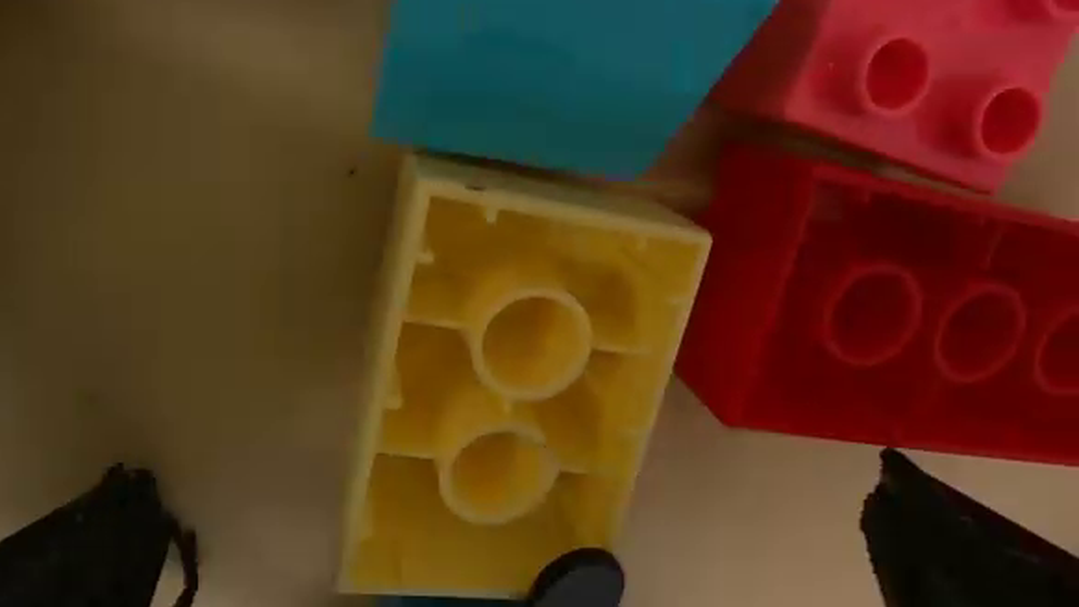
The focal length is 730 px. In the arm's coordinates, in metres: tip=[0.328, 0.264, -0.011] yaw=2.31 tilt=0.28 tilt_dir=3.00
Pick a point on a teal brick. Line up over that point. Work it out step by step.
Teal brick: at (533, 76)
Where the gripper would land: (506, 509)
Gap right in the picture ≈ 0.001 m
Gap up in the picture ≈ 0.056 m
Picture right, in the arm's axes = (cos(yaw), sin(yaw)) = (cos(2.31), sin(2.31)) = (-0.674, 0.739)
Picture up, in the arm's axes = (-sin(yaw), cos(yaw)) = (-0.739, -0.674)
Move = gap right × picture right + gap up × picture up = 0.001 × (-0.674, 0.739) + 0.056 × (-0.739, -0.674) = (-0.042, -0.037) m
Target = tip + move = (0.328, 0.264) + (-0.042, -0.037) = (0.286, 0.227) m
Distance to move = √((-0.042)² + (-0.037)²) = 0.056 m
Lined up before moving (within 0.02 m)? 0.056 ≥ 0.02, so no
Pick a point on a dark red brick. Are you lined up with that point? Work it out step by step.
Dark red brick: at (894, 315)
Where the gripper would land: (506, 509)
Gap right in the picture ≈ 0.050 m
Gap up in the picture ≈ 0.025 m
Picture right, in the arm's axes = (cos(yaw), sin(yaw)) = (cos(2.31), sin(2.31)) = (-0.674, 0.739)
Picture up, in the arm's axes = (-sin(yaw), cos(yaw)) = (-0.739, -0.674)
Move = gap right × picture right + gap up × picture up = 0.050 × (-0.674, 0.739) + 0.025 × (-0.739, -0.674) = (-0.052, 0.020) m
Target = tip + move = (0.328, 0.264) + (-0.052, 0.020) = (0.276, 0.284) m
Distance to move = √((-0.052)² + 0.020²) = 0.056 m
Lined up (within 0.02 m)? 0.056 ≥ 0.02, so no
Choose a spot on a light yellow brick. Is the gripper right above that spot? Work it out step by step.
Light yellow brick: at (517, 372)
Where the gripper would land: (506, 509)
Gap right in the picture ≈ 0.000 m
Gap up in the picture ≈ 0.023 m
Picture right, in the arm's axes = (cos(yaw), sin(yaw)) = (cos(2.31), sin(2.31)) = (-0.674, 0.739)
Picture up, in the arm's axes = (-sin(yaw), cos(yaw)) = (-0.739, -0.674)
Move = gap right × picture right + gap up × picture up = 0.000 × (-0.674, 0.739) + 0.023 × (-0.739, -0.674) = (-0.017, -0.016) m
Target = tip + move = (0.328, 0.264) + (-0.017, -0.016) = (0.311, 0.248) m
Distance to move = √((-0.017)² + (-0.016)²) = 0.023 m
Lined up (within 0.02 m)? 0.023 ≥ 0.02, so no
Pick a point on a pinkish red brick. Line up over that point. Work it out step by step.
Pinkish red brick: at (950, 19)
Where the gripper would land: (506, 509)
Gap right in the picture ≈ 0.050 m
Gap up in the picture ≈ 0.061 m
Picture right, in the arm's axes = (cos(yaw), sin(yaw)) = (cos(2.31), sin(2.31)) = (-0.674, 0.739)
Picture up, in the arm's axes = (-sin(yaw), cos(yaw)) = (-0.739, -0.674)
Move = gap right × picture right + gap up × picture up = 0.050 × (-0.674, 0.739) + 0.061 × (-0.739, -0.674) = (-0.079, -0.004) m
Target = tip + move = (0.328, 0.264) + (-0.079, -0.004) = (0.249, 0.260) m
Distance to move = √((-0.079)² + (-0.004)²) = 0.079 m
Lined up before moving (within 0.02 m)? 0.079 ≥ 0.02, so no
